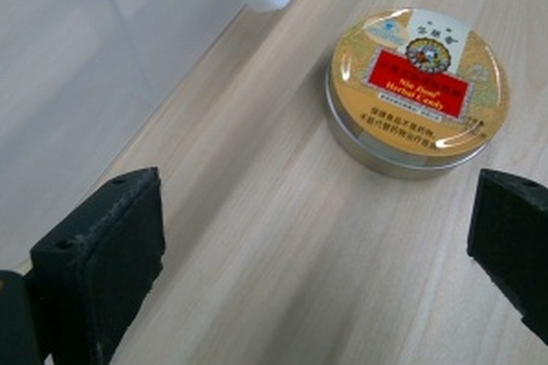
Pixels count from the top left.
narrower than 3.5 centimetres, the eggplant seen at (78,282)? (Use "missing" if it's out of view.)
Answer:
missing
How far away from the viewer does the round gold tin seen at (415,92) sit? Reply in plain English. (Use "missing" if it's out of view.)
Answer:
Around 15.2 centimetres.
